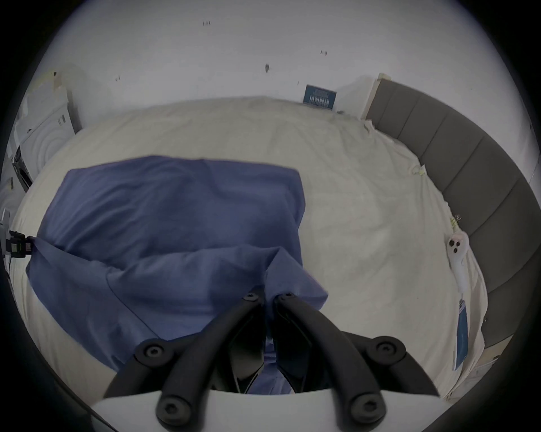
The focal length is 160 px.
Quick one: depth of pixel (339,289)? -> 15.8 cm.
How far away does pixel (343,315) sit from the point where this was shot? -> 14.0 cm.
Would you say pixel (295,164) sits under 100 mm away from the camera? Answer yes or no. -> No.
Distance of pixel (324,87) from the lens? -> 65.7 cm.
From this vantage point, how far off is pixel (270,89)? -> 68.0 cm.
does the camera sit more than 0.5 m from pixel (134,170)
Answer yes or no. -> No.
